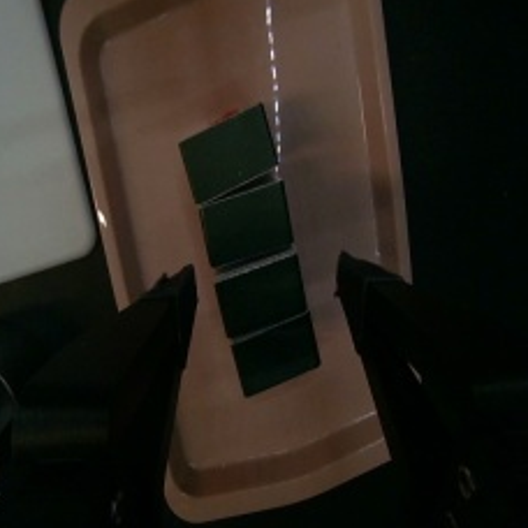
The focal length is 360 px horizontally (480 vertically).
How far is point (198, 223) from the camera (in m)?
0.199
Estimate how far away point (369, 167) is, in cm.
20.4
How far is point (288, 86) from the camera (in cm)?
19.5
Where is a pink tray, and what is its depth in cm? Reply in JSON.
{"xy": [323, 79], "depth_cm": 19.6}
